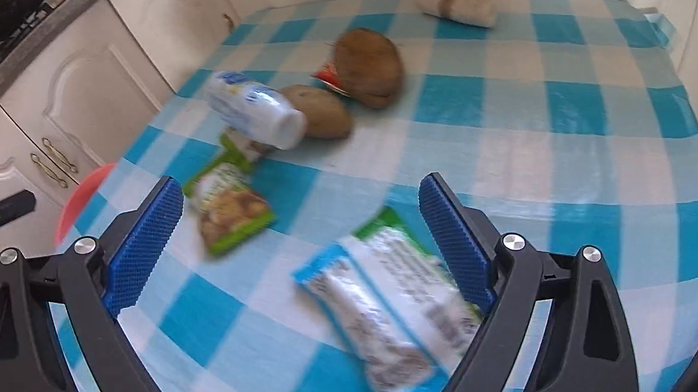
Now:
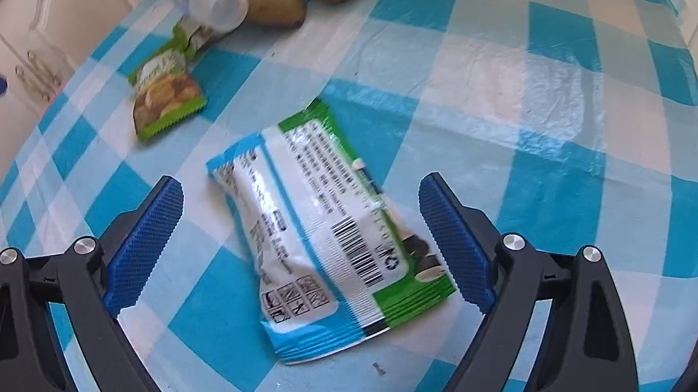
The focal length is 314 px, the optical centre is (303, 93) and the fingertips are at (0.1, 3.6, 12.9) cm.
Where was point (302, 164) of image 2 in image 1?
[387, 267]
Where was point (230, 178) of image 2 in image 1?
[323, 287]
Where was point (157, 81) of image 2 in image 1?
[221, 197]
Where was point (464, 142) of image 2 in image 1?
[512, 223]
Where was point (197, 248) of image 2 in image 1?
[298, 348]
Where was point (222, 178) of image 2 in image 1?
[314, 287]
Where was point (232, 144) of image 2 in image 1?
[313, 255]
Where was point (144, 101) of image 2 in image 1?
[210, 217]
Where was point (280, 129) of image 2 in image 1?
[358, 238]
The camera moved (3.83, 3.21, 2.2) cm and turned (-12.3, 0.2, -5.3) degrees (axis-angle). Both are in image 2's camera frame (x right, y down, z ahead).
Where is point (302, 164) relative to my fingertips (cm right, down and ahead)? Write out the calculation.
In image 1: (387, 267)
Lens distortion: too large to triangulate
Estimated depth ≈ 14.0 cm
Right of the camera = (x − centre x) × depth ÷ focal length = (302 − 303) × 14.0 ÷ 314 = 0.0 cm
Down from the camera = (y − centre y) × depth ÷ focal length = (164 − 93) × 14.0 ÷ 314 = 3.2 cm
From the fingertips = (right, down, depth) − fingertips = (0.0, 3.2, 14.0) − (0.1, 3.6, 12.9) = (-0.1, -0.4, 1.1) cm
Between the fingers? maybe
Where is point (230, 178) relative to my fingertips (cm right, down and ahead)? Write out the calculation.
In image 1: (323, 287)
Lens distortion: large, but it mostly cancels out here
Without the rotation = (323, 287) rotated by (12.3, -0.2, 5.3) degrees = (307, 205)
Disparity in x = 307 − 230 = 77 px
Pixels from centre = 307 − 303 = 4 px
Depth = (focal length × move right − pixels from centre × move ahead) ÷ disparity = (314 × 3.83 − 4 × 2.2) ÷ 77 = (1202.62 − 8.8) ÷ 77 = 1193.82 ÷ 77 = 15.5 cm
Right of the camera ≈ -3.8 cm
Down from the camera ≈ 4.4 cm
From the fingertips = (right, down, depth) − fingertips = (-3.8, 4.4, 15.5) − (0.1, 3.6, 12.9) = (-3.9, 0.8, 2.6) cm
Between the fingers? no
